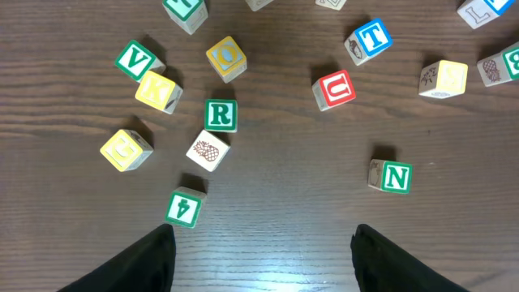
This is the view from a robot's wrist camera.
Input: Suppose a coordinate system puts the pineapple block at <208, 150> at a lower x than the red-faced block at <334, 90>. Toward which image side, right or left, does x increase?
Output: right
Input: After spinning the image a half circle, would the wooden block at <126, 149> lie right or left of centre?
Output: right
Input: Would cropping away the right half of this picture keep the wooden block at <126, 149> in view?
Output: yes
Input: If this photo were flipped vertically, which side would the yellow-edged block at <159, 92> be on, right or left?
Output: left
Input: In a copy of this image mirrored left-to-right, is the pineapple block at <208, 150> to the right or left of the red-faced block at <334, 90>?
Output: right
